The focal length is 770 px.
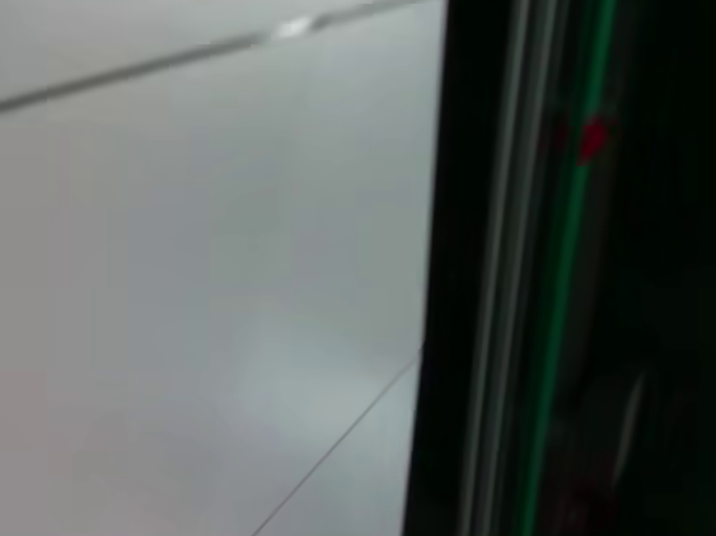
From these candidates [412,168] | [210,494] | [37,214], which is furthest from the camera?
[412,168]

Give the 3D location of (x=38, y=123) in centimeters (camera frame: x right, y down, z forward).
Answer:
(-15.1, -6.8, 37.2)

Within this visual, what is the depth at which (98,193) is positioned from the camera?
16.30 inches

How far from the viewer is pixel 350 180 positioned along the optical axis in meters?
0.690

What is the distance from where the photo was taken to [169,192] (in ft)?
1.533

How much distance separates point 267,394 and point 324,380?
0.364 feet

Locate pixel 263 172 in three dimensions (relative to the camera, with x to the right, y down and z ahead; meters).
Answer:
(-0.068, -0.069, 0.557)

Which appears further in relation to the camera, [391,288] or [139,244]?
[391,288]

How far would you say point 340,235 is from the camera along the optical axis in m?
0.699

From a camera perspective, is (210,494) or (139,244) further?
(210,494)

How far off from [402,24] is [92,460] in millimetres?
466

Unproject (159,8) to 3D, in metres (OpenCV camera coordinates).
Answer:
(-0.110, -0.145, 0.435)

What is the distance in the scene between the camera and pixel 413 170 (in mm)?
823

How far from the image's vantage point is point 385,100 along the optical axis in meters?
0.716

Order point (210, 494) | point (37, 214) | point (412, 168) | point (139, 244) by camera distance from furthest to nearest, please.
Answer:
point (412, 168) → point (210, 494) → point (139, 244) → point (37, 214)

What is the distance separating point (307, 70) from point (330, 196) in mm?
119

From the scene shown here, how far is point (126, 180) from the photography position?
0.432m

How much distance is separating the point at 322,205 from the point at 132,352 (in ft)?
0.771

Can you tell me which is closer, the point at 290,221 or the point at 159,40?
the point at 159,40

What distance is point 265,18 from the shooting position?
525 mm

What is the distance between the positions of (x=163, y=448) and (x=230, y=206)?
0.559 feet

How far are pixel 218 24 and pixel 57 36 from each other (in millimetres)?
126

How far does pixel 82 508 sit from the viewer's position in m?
0.463
